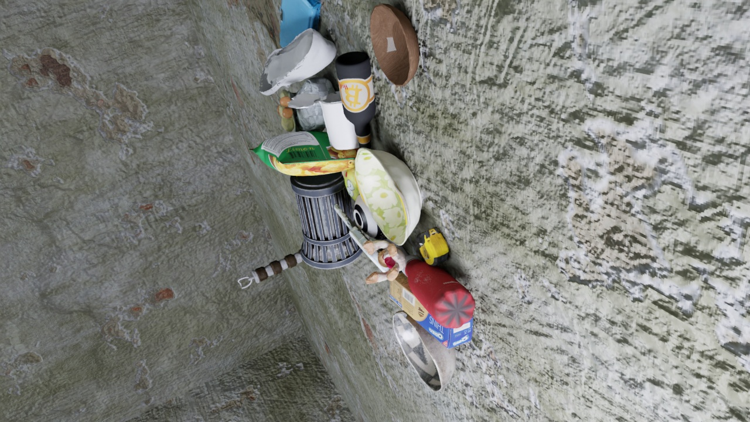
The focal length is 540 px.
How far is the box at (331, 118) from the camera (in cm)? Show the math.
Opposite edges: (298, 94), (356, 148)
True span across the line of sight ≈ 15.6 cm
Apparent span = √((356 − 298)² + (148 − 94)²) = 79 px
Depth = focal length × true span ÷ apparent span = 540 × 15.6 ÷ 79 = 106.6 cm
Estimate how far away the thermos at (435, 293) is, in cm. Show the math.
Opposite edges: (408, 260), (469, 322)
True span across the line of sight ≈ 15.7 cm
Apparent span = √((469 − 408)² + (322 − 260)²) = 87 px
Depth = focal length × true span ÷ apparent span = 540 × 15.7 ÷ 87 = 97.4 cm
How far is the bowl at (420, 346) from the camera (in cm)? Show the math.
Opposite edges: (392, 321), (455, 368)
True span across the line of sight ≈ 15.9 cm
Apparent span = √((455 − 392)² + (368 − 321)²) = 79 px
Depth = focal length × true span ÷ apparent span = 540 × 15.9 ÷ 79 = 108.7 cm
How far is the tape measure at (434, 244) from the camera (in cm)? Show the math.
Opposite edges: (425, 232), (441, 263)
True span across the line of sight ≈ 6.2 cm
Apparent span = √((441 − 425)² + (263 − 232)²) = 35 px
Depth = focal length × true span ÷ apparent span = 540 × 6.2 ÷ 35 = 95.7 cm
